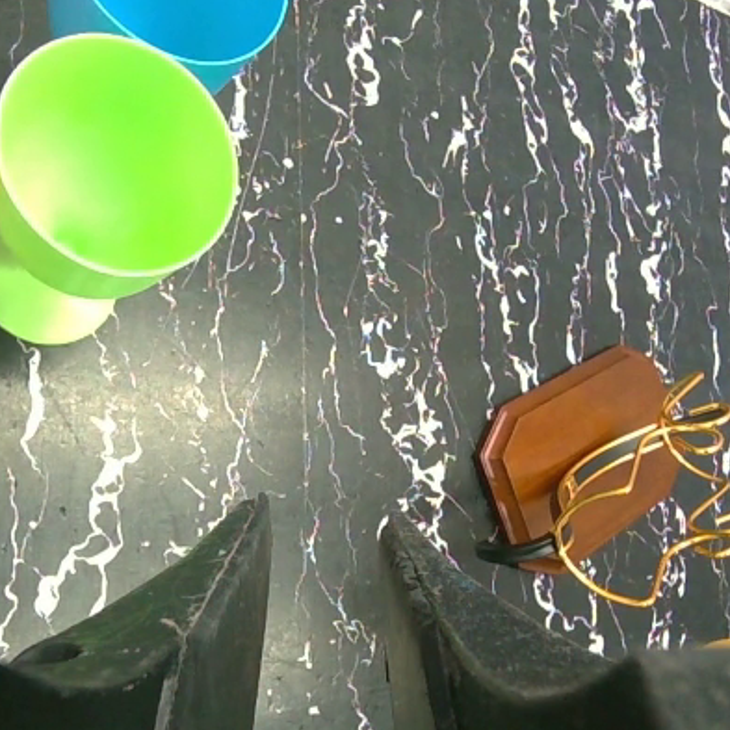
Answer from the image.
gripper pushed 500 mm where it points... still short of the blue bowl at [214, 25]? no
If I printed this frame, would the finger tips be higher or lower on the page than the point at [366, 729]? The finger tips are higher in the frame.
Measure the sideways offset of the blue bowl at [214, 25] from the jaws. Maybe 50 mm left.
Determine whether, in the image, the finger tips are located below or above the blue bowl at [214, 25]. In the image, the finger tips are below the blue bowl at [214, 25].
